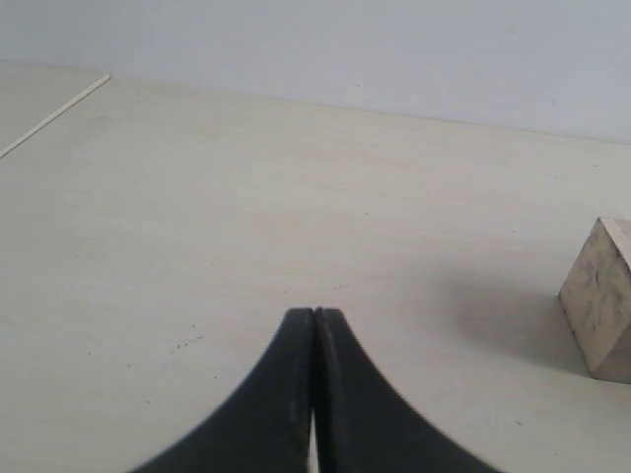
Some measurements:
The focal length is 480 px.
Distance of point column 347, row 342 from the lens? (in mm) approximately 98 millimetres
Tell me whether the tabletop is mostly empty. Yes, it's mostly empty.
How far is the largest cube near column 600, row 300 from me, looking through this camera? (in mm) approximately 318 millimetres
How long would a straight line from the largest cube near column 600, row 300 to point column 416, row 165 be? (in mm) approximately 265 millimetres
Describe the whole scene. A pale, wood-toned surface stretches toward a plain light wall. A beige block is partly visible at the right edge, and a thin, light-coloured strip lies at the upper left. Dark gripper fingers point into view from the bottom centre.
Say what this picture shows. A dark gripper faces a mostly bare, pale tabletop with a beige block at the right edge and a thin light strip at the far left.
